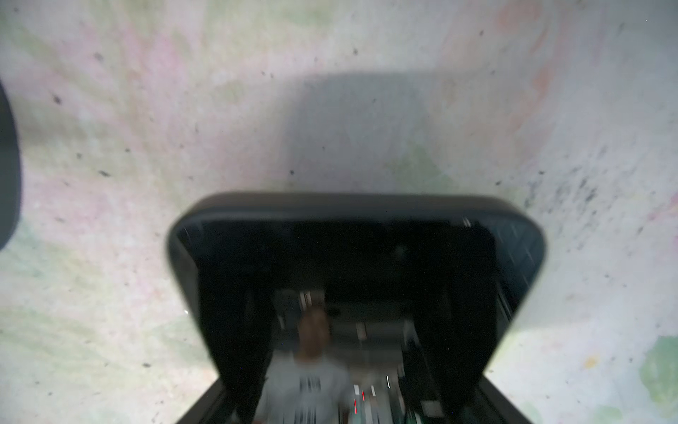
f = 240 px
### Looking at this photo, what's the depth of point (493, 96)?
7.0 centimetres.

### Let me know the depth of point (339, 83).
6.6 centimetres.

### distance from point (339, 83) to point (617, 198)?
10.4 centimetres.

